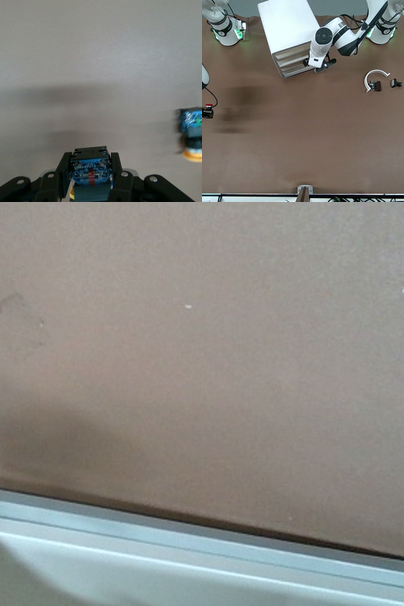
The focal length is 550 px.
Seen from the camera, the point at [123, 398] lies at a depth of 9.1 inches.
Seen from the camera, the point at [364, 540] lies at a depth of 10.3 inches.
Seen from the camera, the point at [235, 411] lies at a depth of 9.3 inches.
Seen from the camera, the point at [95, 249] lies at a depth of 8.3 inches.
